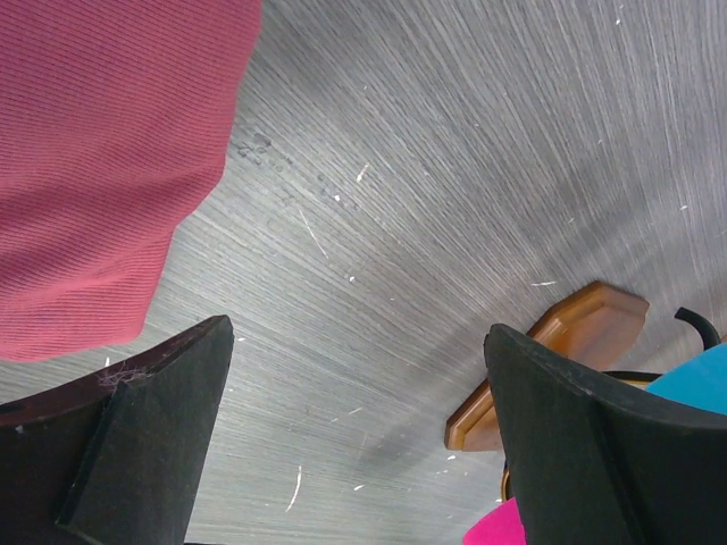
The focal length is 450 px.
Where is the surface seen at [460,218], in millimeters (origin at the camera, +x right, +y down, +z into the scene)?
(56, -33, 260)

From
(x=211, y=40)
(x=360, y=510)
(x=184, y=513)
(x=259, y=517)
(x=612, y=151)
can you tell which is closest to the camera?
(x=184, y=513)

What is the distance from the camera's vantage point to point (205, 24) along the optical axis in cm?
13.3

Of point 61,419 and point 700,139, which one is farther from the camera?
point 700,139

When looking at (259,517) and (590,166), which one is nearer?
(590,166)

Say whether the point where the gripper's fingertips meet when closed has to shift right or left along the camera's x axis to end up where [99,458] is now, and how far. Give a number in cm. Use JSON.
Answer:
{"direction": "left", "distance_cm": 4.2}

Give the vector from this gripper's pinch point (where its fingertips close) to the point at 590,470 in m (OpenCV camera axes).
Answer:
(0.044, 0.019, -0.069)

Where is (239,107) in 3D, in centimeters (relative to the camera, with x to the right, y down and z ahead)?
(-5.0, -6.7, 17.8)

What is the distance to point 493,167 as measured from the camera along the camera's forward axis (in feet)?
0.80

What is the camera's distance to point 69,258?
157 millimetres

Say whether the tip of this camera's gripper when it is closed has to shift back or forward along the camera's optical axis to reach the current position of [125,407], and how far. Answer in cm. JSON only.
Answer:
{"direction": "back", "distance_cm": 6.7}

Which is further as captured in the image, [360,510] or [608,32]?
[360,510]

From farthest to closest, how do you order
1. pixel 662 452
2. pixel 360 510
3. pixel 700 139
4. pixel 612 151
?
pixel 360 510, pixel 700 139, pixel 612 151, pixel 662 452

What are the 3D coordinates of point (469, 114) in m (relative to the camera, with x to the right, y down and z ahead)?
(0.052, -0.079, 0.218)

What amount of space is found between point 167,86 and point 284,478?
1.090ft

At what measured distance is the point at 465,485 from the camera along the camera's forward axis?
0.55 metres

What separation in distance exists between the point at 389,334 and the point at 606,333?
208 mm

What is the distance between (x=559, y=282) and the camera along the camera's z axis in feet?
1.11

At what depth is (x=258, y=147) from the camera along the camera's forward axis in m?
0.19

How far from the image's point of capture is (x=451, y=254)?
0.28 m

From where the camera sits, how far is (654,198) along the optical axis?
0.32 m

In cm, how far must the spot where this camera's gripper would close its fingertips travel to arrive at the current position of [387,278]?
12.2

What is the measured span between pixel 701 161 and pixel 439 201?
209 mm

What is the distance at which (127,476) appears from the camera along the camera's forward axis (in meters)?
0.08

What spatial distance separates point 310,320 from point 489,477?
417 mm

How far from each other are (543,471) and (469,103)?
17.1 centimetres
